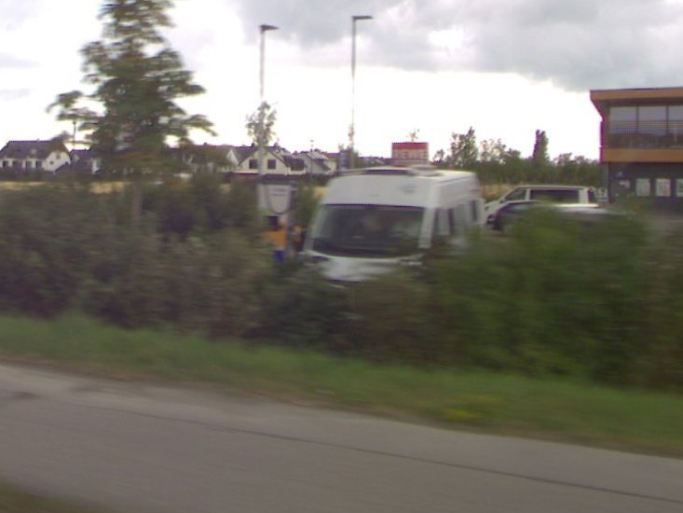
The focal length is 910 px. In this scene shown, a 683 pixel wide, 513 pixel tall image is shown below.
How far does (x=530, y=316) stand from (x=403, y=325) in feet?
4.73

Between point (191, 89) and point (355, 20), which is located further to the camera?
point (355, 20)

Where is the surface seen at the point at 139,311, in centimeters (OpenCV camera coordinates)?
(-262, 72, 1180)

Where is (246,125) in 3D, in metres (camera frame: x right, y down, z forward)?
(-5.49, -7.29, 53.21)

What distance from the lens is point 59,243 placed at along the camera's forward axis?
11061 millimetres

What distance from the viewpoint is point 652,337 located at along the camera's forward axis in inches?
395

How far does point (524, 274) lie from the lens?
9.84 meters

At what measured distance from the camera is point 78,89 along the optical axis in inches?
531

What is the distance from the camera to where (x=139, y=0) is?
12.7m

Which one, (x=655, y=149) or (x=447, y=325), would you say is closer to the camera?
(x=447, y=325)

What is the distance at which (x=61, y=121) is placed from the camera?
43.5 ft

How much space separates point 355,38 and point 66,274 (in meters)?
25.4

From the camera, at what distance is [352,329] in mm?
12468

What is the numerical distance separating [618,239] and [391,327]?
2.50 metres

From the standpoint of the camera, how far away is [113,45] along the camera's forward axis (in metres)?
13.3

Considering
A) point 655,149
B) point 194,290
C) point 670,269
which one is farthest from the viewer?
point 655,149

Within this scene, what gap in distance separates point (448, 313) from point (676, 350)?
2.26 m

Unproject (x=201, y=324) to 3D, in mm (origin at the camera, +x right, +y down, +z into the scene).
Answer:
(-1866, 885, 12266)

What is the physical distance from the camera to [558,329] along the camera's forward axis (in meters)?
10.1

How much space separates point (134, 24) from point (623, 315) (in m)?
7.59

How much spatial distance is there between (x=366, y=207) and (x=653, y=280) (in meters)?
6.36

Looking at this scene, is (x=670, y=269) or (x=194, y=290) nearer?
(x=670, y=269)

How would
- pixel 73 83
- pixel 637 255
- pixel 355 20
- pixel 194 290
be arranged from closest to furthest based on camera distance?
pixel 637 255 → pixel 194 290 → pixel 73 83 → pixel 355 20
